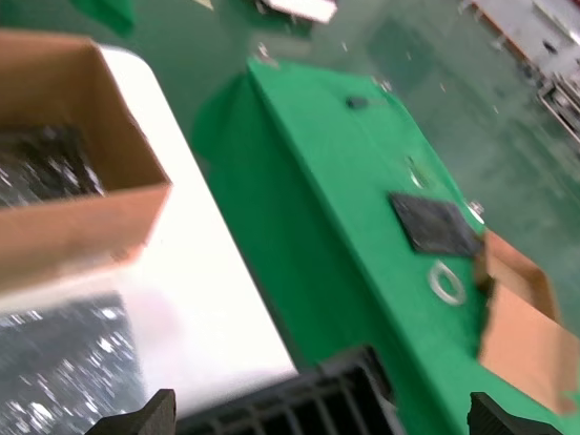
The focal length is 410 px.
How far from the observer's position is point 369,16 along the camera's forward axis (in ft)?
13.698

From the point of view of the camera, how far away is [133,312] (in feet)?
1.688

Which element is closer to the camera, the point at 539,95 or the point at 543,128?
the point at 543,128

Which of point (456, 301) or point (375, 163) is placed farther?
point (375, 163)

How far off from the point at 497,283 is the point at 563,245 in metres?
3.151

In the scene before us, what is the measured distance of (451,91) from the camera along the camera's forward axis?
421.3 centimetres

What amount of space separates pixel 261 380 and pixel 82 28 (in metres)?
1.732

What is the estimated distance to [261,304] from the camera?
61.7 cm

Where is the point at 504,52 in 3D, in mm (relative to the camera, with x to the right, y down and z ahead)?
(3309, -2549, 6275)

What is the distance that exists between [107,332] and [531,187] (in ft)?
13.951

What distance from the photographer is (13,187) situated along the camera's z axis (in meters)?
0.502

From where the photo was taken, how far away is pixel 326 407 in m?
0.432

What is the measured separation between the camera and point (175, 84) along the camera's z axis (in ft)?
6.541

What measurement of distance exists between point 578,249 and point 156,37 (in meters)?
3.801

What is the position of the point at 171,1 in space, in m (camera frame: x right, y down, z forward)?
(-0.688, -1.257, 2.415)

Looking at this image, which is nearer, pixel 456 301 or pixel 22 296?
pixel 22 296

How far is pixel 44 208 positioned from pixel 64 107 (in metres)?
0.280

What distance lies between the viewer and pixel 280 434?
15.54 inches

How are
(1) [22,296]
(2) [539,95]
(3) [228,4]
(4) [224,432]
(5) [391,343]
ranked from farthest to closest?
(2) [539,95], (3) [228,4], (5) [391,343], (1) [22,296], (4) [224,432]

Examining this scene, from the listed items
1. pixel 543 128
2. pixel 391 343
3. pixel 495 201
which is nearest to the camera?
pixel 391 343

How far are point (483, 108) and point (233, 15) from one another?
3086 mm

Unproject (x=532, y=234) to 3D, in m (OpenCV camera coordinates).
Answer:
(1.949, 0.140, 3.254)

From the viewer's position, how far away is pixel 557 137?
17.557 ft
